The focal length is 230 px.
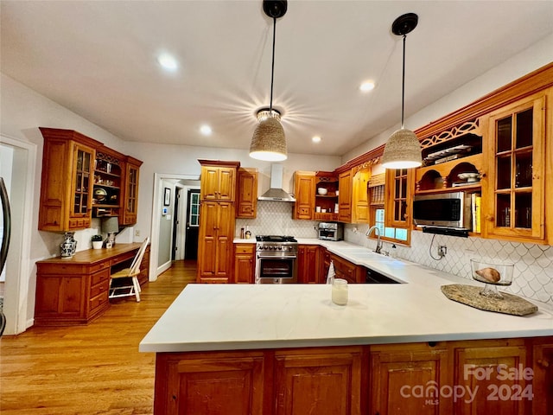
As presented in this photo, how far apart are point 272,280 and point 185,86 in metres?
3.31

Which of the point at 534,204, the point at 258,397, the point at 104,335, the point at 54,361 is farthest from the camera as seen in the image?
the point at 104,335

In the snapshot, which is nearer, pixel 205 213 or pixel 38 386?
pixel 38 386

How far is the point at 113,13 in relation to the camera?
61.1 inches

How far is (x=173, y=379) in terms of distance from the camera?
3.30ft

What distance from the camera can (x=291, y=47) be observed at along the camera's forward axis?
1819 millimetres

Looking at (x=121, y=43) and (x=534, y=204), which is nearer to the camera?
(x=534, y=204)

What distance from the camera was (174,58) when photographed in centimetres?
199

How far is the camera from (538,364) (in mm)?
1223

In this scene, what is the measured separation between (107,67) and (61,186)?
64.9 inches

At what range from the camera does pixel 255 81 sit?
2.28 metres

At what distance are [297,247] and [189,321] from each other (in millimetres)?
3275

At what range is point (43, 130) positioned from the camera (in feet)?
8.99

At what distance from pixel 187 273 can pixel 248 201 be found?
2.35 metres

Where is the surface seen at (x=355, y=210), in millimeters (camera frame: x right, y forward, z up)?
(1360, 3898, -52)

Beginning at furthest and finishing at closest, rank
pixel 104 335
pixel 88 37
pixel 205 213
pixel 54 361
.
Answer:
pixel 205 213 → pixel 104 335 → pixel 54 361 → pixel 88 37

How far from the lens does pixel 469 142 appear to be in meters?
2.04

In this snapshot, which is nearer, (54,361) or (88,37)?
(88,37)

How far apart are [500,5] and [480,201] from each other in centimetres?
126

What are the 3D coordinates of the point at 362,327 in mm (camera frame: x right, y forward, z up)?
(439, 1157, -611)

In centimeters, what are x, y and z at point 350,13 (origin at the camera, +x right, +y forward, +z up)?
(49, 149, 128)

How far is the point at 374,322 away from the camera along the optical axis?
3.97 feet

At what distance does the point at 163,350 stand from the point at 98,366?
1.97 m
